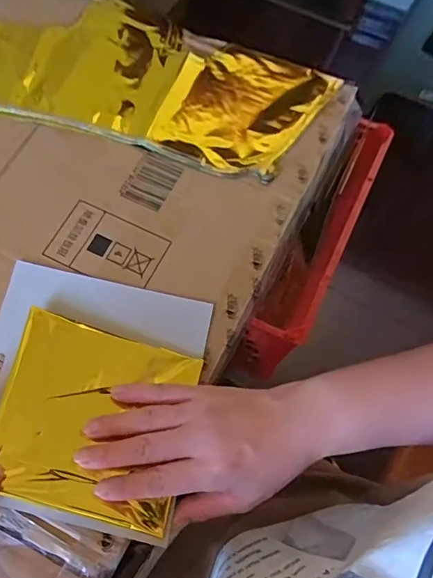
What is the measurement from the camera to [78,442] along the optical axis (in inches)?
11.46

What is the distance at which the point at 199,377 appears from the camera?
0.343 meters

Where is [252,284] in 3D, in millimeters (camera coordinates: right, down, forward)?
(22, 4, 403)

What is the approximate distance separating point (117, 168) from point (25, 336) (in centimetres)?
19.2

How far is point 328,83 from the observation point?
550 mm

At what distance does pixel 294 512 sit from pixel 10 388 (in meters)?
0.325

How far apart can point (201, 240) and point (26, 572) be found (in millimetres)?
300

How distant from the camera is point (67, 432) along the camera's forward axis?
0.959ft

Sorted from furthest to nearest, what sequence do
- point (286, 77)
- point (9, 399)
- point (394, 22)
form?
1. point (394, 22)
2. point (286, 77)
3. point (9, 399)

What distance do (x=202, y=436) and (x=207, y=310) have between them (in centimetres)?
12.4

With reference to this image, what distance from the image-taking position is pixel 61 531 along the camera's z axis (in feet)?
0.840

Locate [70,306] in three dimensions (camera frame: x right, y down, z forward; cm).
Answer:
(-11.8, 1.5, 34.7)

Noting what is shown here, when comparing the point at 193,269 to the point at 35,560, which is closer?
the point at 35,560

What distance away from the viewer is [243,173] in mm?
466

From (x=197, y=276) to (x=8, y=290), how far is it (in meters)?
0.156

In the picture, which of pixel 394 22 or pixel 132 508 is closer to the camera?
pixel 132 508

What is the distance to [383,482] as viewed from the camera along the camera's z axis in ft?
1.545

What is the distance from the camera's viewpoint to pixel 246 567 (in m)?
0.299

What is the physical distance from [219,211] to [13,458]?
27.9 cm

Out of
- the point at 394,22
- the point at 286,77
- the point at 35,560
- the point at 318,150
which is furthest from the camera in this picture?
the point at 394,22

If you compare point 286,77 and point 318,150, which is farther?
point 286,77

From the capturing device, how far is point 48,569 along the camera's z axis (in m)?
0.241

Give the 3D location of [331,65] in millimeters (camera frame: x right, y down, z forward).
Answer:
(385, -829, 2319)
